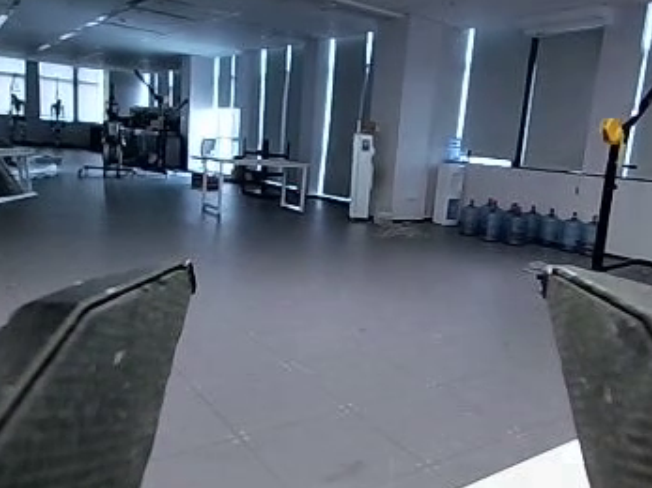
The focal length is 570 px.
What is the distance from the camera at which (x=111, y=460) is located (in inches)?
2.84

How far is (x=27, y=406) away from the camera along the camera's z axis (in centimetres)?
5.9

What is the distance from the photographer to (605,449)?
72mm

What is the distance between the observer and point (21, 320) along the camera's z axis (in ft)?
0.227

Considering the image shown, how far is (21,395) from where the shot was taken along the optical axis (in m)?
0.059

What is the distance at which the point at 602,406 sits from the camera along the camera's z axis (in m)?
0.073

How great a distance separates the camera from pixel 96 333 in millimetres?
71

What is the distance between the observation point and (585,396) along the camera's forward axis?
0.078 meters
